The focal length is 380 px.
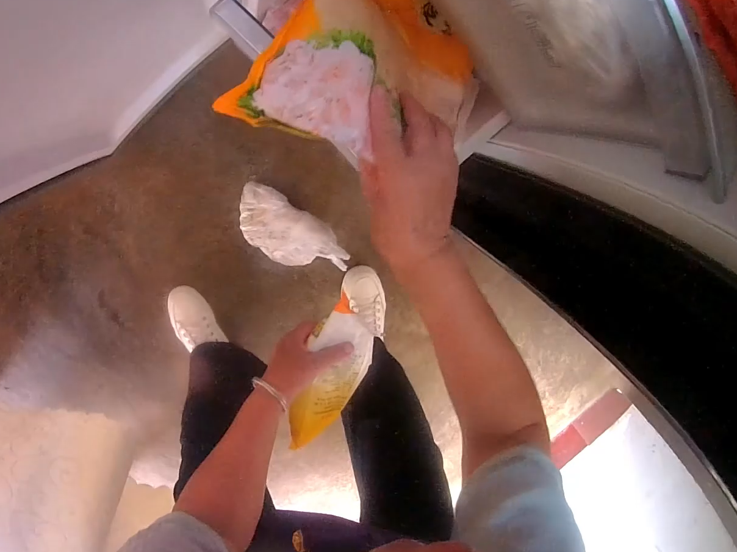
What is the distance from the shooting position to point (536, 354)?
1.015m

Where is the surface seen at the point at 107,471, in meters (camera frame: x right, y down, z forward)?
(-0.377, 0.309, 0.411)

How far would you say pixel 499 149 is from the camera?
40.0cm

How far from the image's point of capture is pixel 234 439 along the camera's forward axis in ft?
1.291

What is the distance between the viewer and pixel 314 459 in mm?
1107

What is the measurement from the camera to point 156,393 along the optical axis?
2.723 ft

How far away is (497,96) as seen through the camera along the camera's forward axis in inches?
15.21

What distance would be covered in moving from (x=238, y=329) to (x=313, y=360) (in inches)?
15.03

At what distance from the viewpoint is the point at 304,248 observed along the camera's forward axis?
27.23 inches

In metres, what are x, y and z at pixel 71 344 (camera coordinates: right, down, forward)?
(-0.733, 0.183, 0.715)

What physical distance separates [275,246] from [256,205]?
8.6 centimetres

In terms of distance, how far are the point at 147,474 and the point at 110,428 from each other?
59.5cm

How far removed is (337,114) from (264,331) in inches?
24.94

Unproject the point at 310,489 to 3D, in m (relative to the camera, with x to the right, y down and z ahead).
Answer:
(-0.169, 0.749, 1.151)

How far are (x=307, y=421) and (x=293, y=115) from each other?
387 millimetres

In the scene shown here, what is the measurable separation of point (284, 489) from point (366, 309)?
80.6 centimetres

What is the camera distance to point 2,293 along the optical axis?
59.1cm

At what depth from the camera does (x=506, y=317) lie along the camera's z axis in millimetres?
1001
